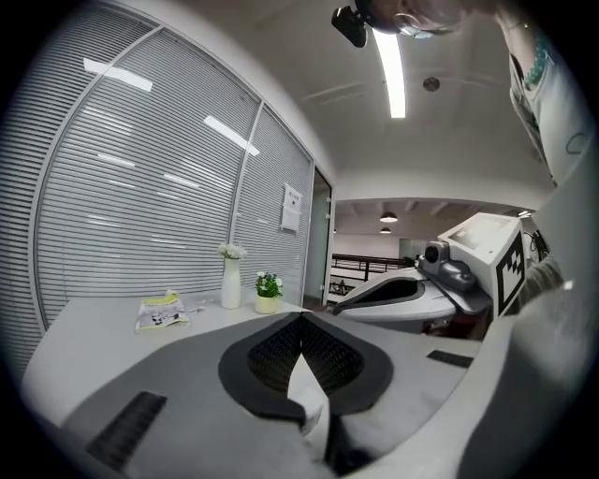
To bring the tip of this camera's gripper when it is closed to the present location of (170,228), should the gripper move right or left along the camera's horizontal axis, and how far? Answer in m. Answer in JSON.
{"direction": "left", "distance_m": 0.712}

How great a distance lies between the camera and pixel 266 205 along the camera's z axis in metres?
1.240

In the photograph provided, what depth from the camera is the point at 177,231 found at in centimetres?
63.1

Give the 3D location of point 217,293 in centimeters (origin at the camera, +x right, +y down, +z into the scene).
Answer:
(-51.7, 33.1, 76.8)

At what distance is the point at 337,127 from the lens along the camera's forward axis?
2.469 meters

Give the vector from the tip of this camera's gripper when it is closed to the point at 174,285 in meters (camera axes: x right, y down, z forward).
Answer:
(-0.719, 0.204, 0.502)

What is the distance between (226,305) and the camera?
59.3cm

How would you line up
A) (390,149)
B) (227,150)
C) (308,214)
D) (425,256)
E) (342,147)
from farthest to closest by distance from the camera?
1. (342,147)
2. (390,149)
3. (308,214)
4. (227,150)
5. (425,256)

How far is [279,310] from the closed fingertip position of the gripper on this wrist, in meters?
0.646

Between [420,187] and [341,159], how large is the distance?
1.816m

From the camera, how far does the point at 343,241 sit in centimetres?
529.9

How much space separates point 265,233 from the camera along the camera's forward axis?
49.27 inches

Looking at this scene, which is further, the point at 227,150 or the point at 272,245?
the point at 272,245

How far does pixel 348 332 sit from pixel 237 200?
106.8cm

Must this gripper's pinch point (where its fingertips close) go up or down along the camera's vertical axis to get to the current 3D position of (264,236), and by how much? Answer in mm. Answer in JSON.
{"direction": "up", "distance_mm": 90}

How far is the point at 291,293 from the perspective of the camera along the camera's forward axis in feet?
5.522

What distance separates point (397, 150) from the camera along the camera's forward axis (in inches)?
90.07

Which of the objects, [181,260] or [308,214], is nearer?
[181,260]

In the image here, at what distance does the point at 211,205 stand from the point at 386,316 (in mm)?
1002

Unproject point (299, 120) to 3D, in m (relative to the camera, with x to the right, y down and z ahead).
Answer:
(-0.022, -1.662, 1.584)

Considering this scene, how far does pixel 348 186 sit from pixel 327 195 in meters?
0.514

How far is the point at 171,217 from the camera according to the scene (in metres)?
0.598

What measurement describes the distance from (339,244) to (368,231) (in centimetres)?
121.4

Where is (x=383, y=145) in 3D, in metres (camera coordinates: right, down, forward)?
(1.797, -2.070, 2.444)

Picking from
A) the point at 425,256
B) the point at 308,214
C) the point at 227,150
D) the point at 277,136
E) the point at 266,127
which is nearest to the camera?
the point at 425,256

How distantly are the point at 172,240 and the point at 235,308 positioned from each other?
0.505 m

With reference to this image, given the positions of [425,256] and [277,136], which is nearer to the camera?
[425,256]
